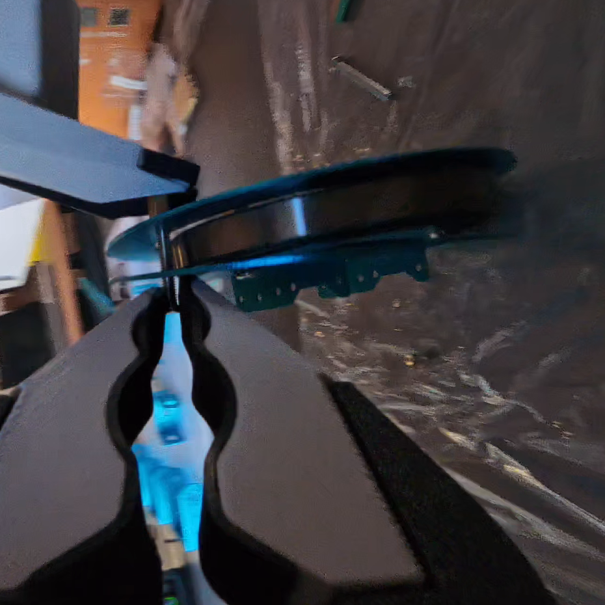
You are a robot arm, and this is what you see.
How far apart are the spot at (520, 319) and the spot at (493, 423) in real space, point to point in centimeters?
3.9
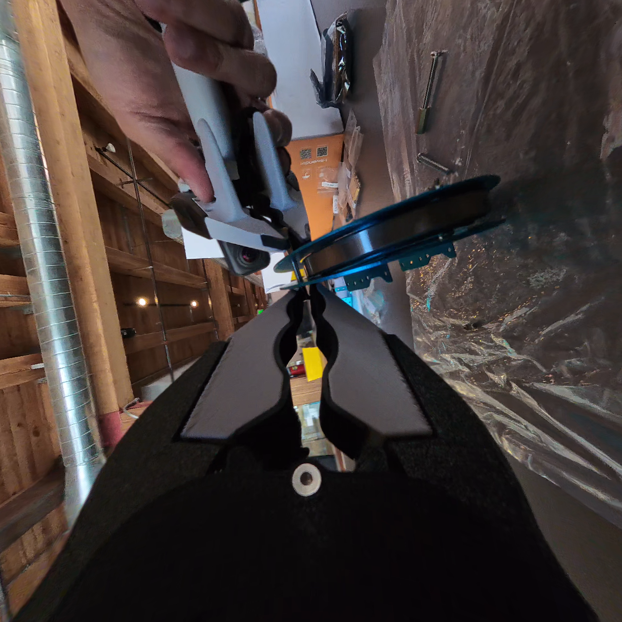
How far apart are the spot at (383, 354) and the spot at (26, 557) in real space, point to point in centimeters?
376.4
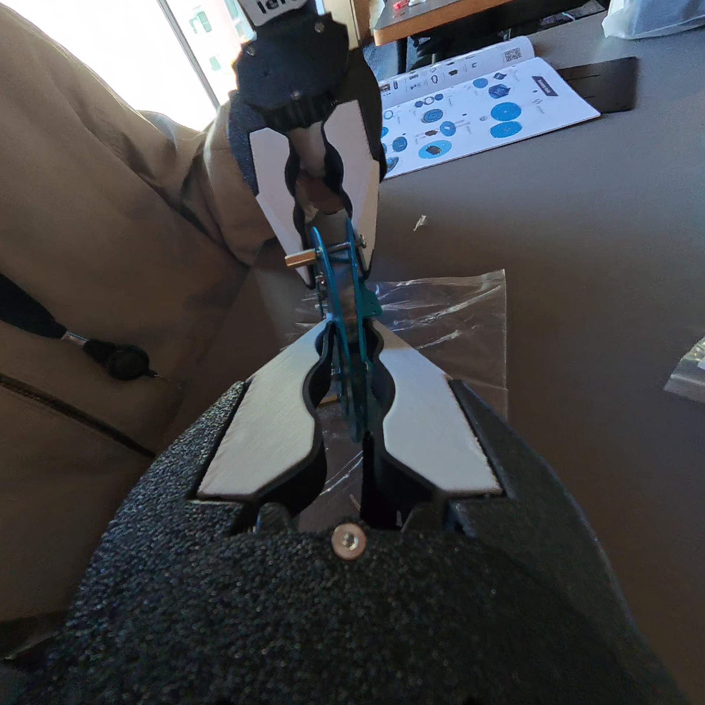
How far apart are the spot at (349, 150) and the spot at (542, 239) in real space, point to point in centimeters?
17.4
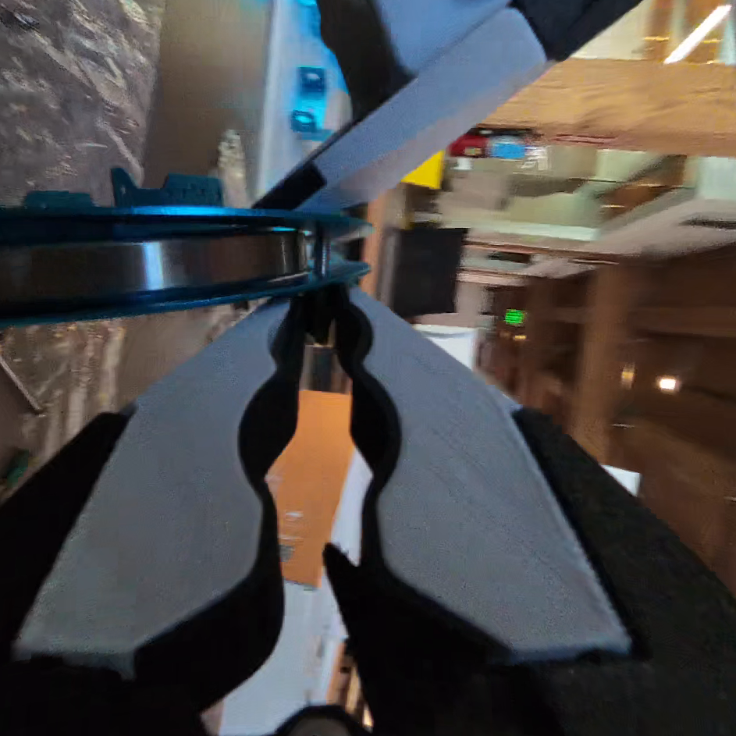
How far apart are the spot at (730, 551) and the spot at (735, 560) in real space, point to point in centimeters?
13.7
